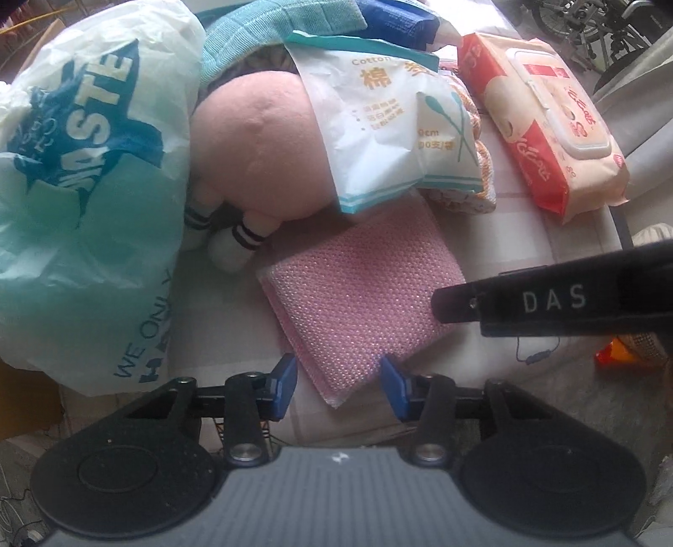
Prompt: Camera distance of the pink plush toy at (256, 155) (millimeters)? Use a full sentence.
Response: The pink plush toy at (256, 155) sits 145 millimeters from the camera.

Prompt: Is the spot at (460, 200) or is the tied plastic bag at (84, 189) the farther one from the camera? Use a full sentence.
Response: For the spot at (460, 200) versus the tied plastic bag at (84, 189), the deeper object is the spot at (460, 200).

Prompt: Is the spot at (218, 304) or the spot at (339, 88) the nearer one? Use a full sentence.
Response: The nearer to the camera, of the spot at (218, 304) and the spot at (339, 88), is the spot at (339, 88).

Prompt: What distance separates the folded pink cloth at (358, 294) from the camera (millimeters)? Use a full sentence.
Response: Relative to the camera, the folded pink cloth at (358, 294) sits at a depth of 178 millimeters.

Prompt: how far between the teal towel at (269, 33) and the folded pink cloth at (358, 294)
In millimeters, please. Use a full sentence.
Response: Between the teal towel at (269, 33) and the folded pink cloth at (358, 294), the distance is 173 millimeters.

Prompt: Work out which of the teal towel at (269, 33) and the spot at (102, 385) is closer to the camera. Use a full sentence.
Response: Looking at the teal towel at (269, 33) and the spot at (102, 385), what sits nearer the lens is the spot at (102, 385).

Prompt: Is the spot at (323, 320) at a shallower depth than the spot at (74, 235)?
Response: no

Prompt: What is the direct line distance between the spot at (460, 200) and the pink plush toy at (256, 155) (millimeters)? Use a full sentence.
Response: The straight-line distance between the spot at (460, 200) and the pink plush toy at (256, 155) is 127 millimeters.

